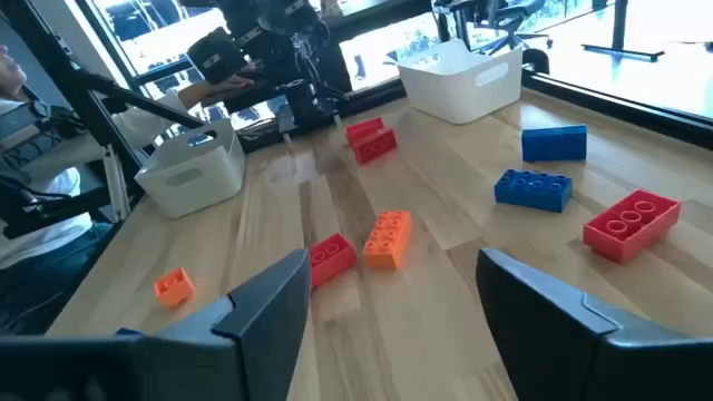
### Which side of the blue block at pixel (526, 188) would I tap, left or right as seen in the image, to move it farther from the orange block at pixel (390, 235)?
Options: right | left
left

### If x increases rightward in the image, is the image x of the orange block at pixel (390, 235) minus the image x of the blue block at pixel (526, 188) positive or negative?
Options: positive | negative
negative

